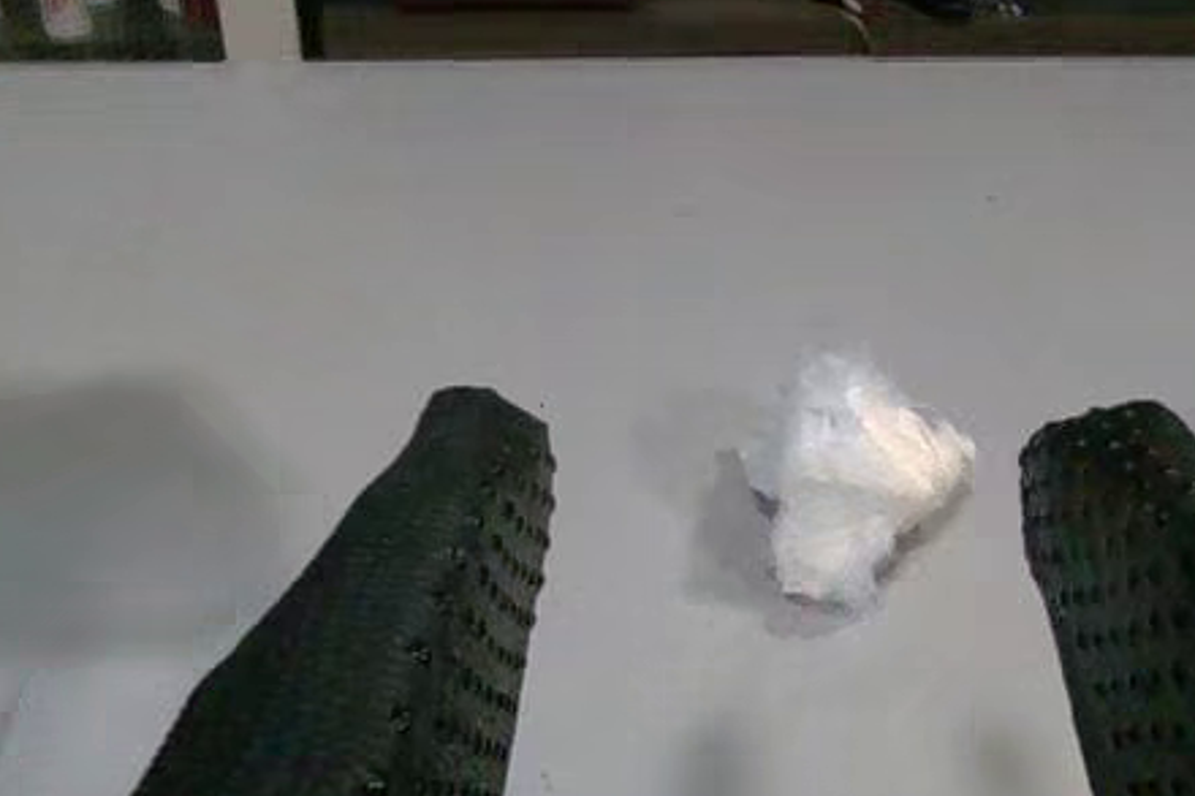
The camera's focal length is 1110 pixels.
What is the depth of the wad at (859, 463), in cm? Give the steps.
Physical span ≈ 5.2 cm
Edge pixels: (774, 577), (906, 401)
Span in the image = sqrt((906 - 774)^2 + (577 - 401)^2) = 220 px
Depth = focal length * physical span / span in the image = 1110 * 5.2 / 220 = 26.2 cm
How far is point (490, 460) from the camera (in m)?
0.085
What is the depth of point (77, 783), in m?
0.206
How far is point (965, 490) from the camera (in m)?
0.303
